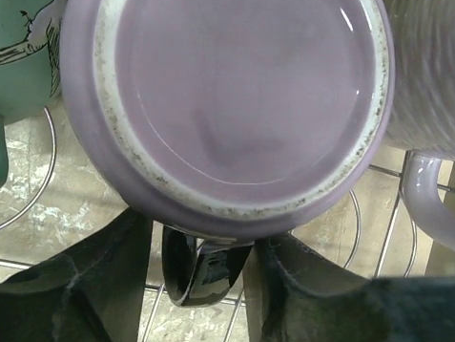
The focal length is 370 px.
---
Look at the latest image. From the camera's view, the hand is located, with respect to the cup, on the left.
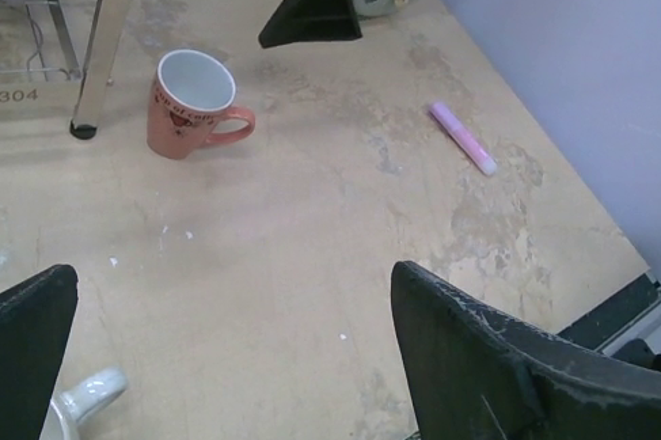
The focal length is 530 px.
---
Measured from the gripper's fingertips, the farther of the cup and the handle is the cup.
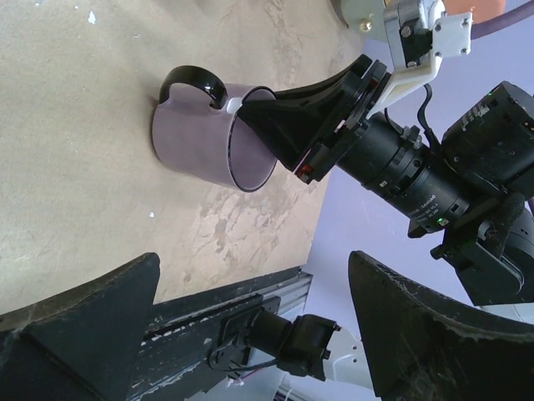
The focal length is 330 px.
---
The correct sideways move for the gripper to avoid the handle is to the right.
